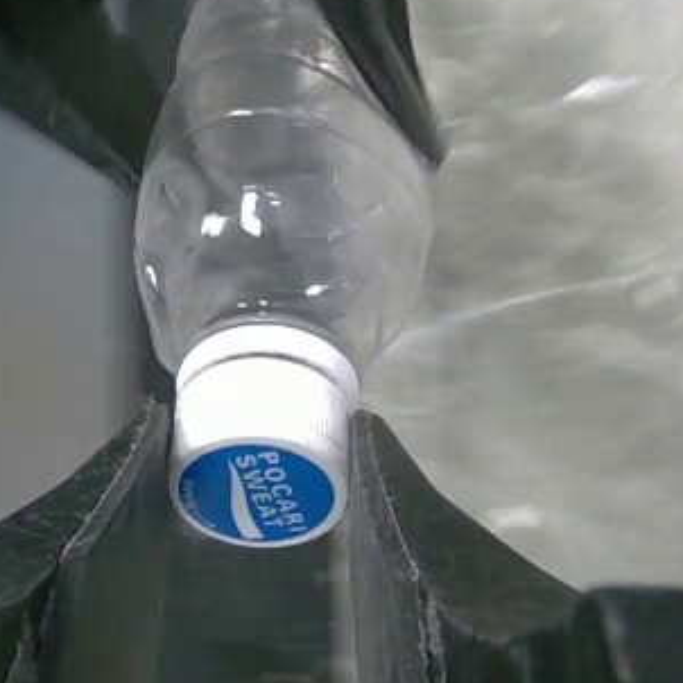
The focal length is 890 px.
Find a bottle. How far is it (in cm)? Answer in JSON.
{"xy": [286, 191], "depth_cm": 16.8}
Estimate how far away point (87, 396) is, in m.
0.460
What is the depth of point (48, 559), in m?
0.085
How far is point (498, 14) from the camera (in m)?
0.383
